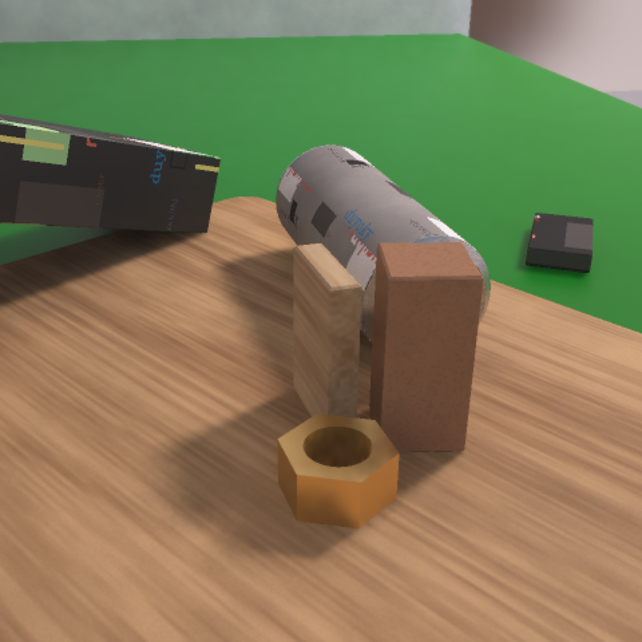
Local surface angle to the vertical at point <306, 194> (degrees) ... 35°
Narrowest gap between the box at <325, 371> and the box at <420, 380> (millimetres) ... 7 mm
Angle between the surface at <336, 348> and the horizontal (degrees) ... 90°
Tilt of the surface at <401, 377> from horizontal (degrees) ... 90°
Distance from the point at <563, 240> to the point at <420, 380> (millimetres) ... 200 mm
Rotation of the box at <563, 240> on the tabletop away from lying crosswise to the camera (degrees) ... 73°
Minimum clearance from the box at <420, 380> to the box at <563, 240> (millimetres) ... 147 mm
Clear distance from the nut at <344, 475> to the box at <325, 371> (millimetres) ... 8 mm
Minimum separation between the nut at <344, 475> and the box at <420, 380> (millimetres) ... 6 mm
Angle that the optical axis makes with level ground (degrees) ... 27°
